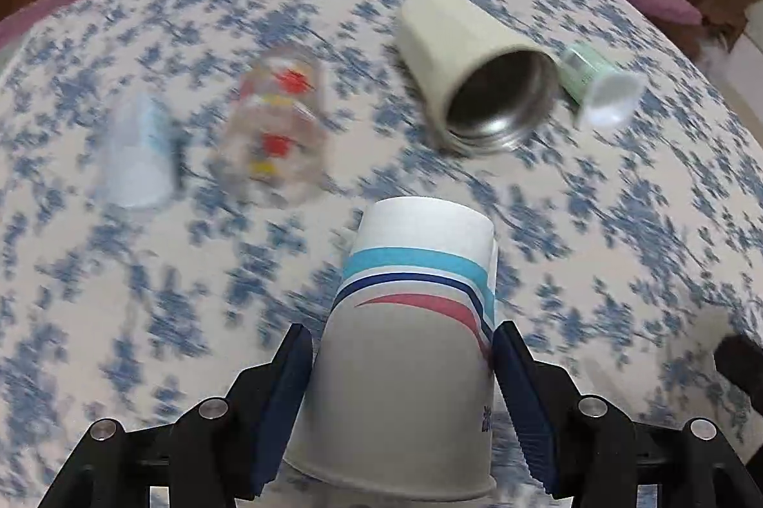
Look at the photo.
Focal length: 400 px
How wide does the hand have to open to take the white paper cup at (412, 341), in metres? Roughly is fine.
0.05 m
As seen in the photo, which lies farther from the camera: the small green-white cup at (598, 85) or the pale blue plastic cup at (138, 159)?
the small green-white cup
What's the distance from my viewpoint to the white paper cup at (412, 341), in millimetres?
98 mm
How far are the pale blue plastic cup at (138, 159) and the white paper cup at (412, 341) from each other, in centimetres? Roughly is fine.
21 cm
